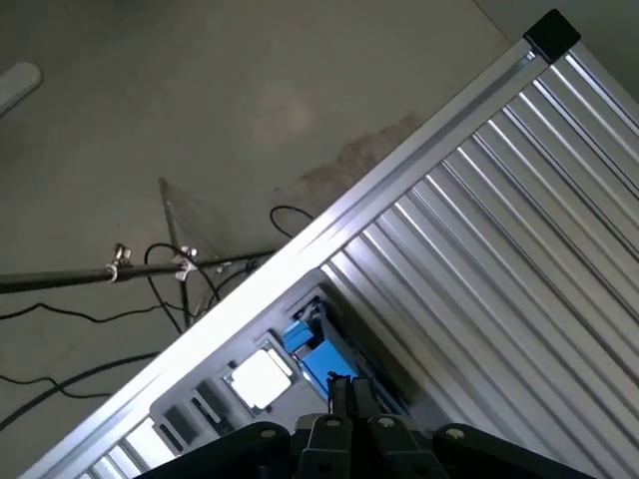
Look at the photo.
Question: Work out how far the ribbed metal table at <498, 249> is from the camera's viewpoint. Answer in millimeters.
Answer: 367mm

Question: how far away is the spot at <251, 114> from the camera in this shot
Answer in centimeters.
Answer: 124.3cm

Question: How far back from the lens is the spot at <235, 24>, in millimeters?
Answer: 1260mm

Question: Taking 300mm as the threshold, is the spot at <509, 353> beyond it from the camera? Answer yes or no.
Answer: yes

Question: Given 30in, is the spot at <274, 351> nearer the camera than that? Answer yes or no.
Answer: yes

